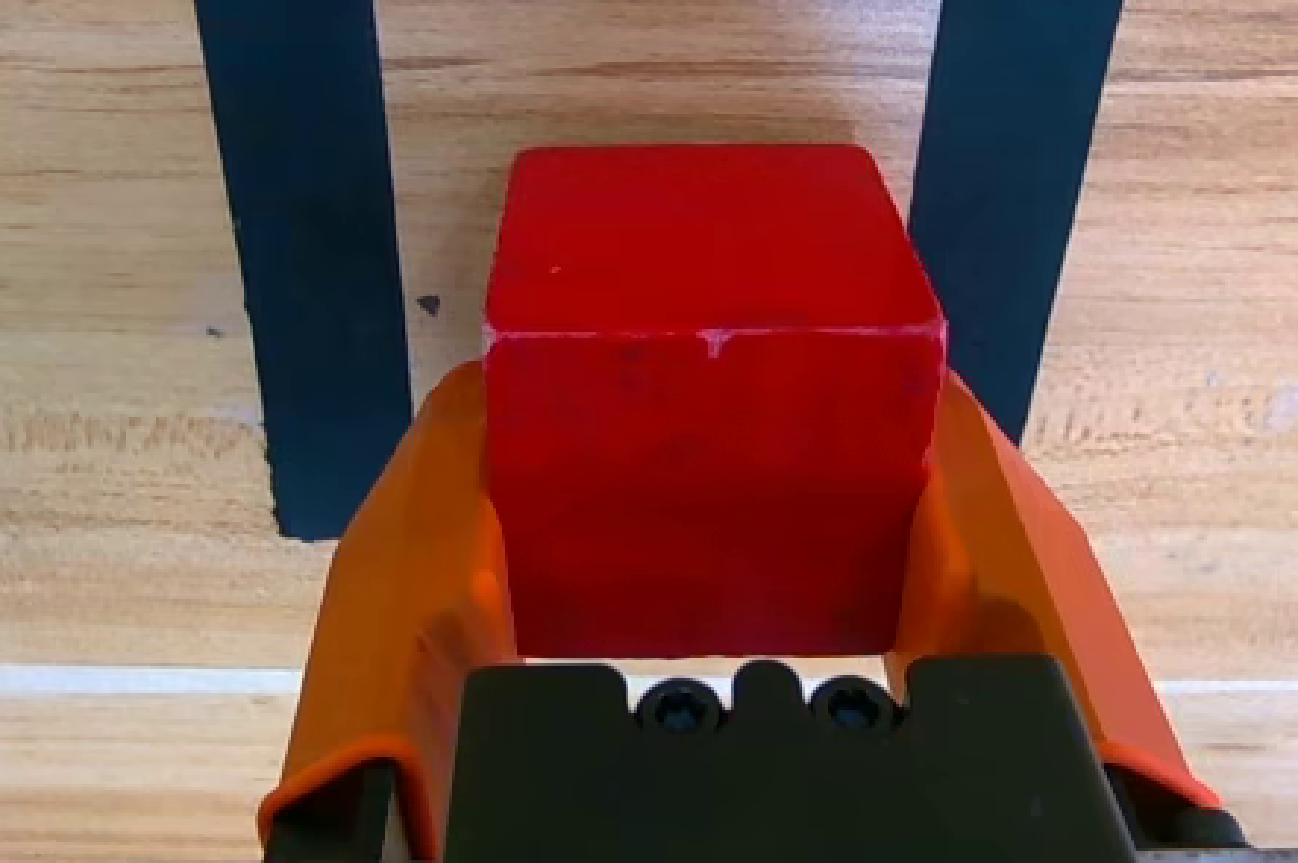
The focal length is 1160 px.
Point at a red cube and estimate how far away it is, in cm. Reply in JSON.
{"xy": [715, 336], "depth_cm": 10.0}
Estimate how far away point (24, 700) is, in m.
0.18
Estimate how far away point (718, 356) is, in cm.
10.1
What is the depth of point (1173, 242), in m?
0.14
